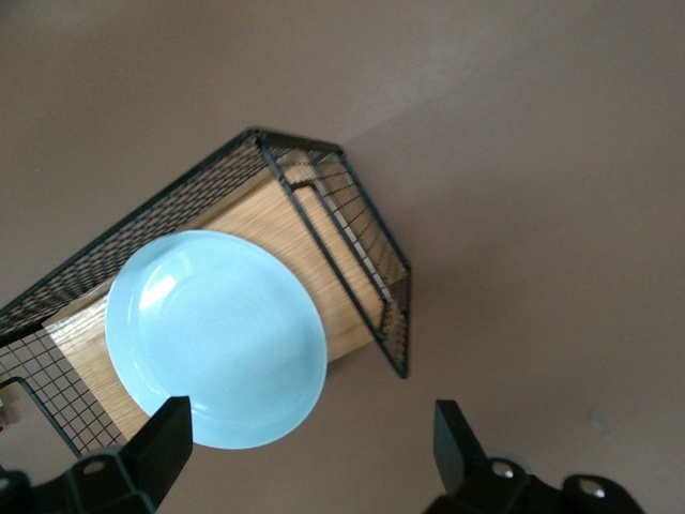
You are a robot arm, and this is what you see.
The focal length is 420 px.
Looking at this photo, what's the depth of the spot at pixel (591, 330)? 45.2 centimeters
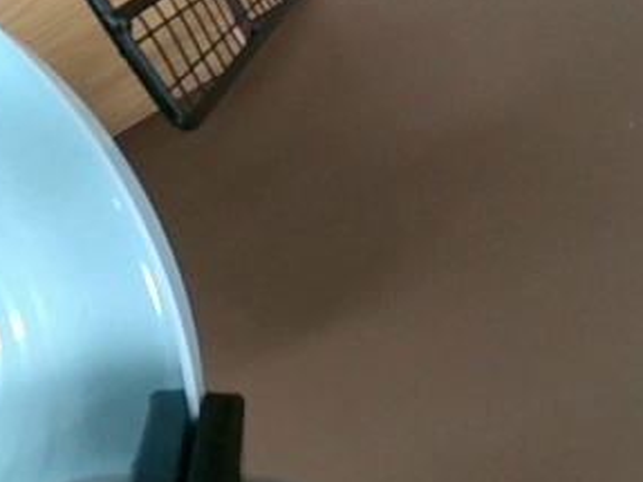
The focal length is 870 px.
Looking at this photo, what's the depth of the spot at pixel (88, 241)? 16.4 centimeters
